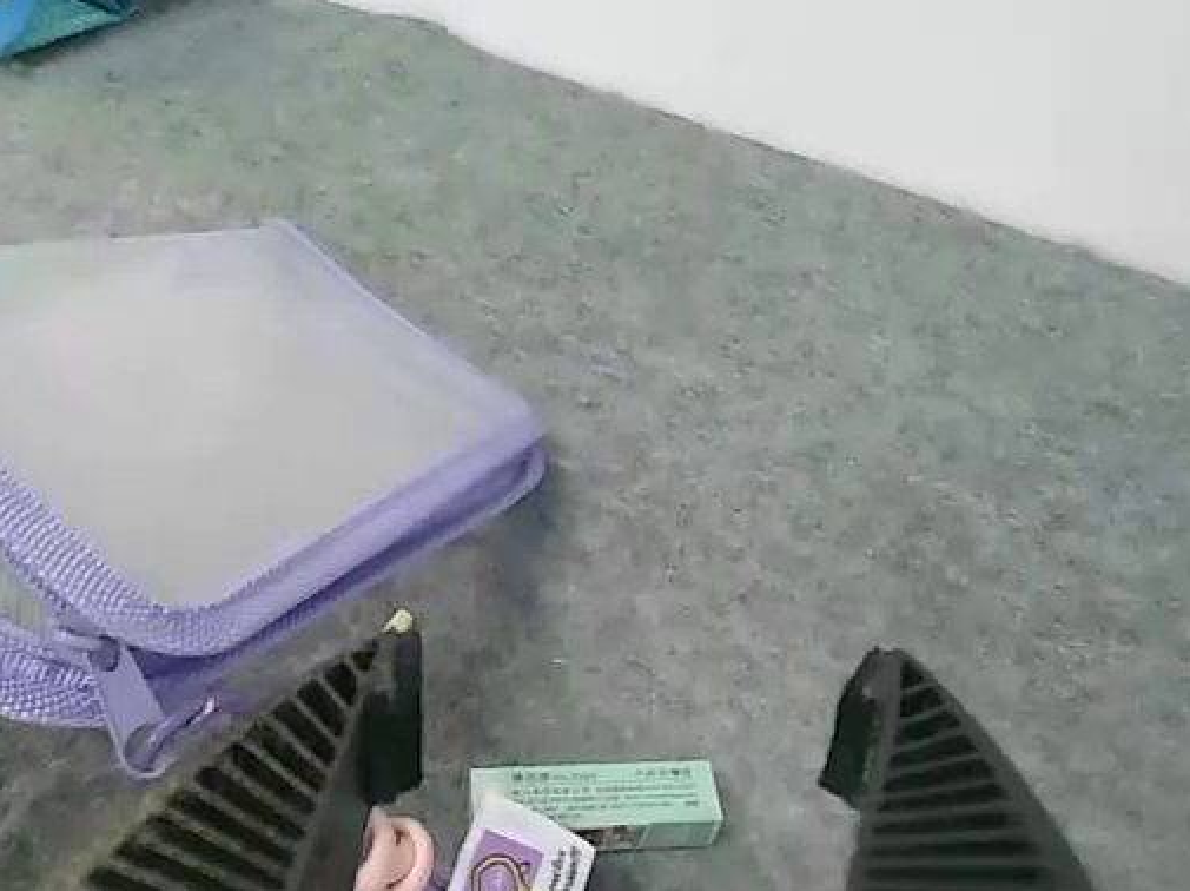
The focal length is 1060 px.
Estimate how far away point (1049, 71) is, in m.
0.423
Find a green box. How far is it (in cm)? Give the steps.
Position in the image: (595, 802)
Endpoints: (595, 761), (598, 848)
Span in pixels = √((598 - 595)² + (848 - 761)²) = 87 px
True span ≈ 2.0 cm
Depth = focal length × true span / span in pixels = 1060 × 2.0 / 87 = 24.4 cm
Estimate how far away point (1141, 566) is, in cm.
33.3
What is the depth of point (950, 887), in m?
0.084
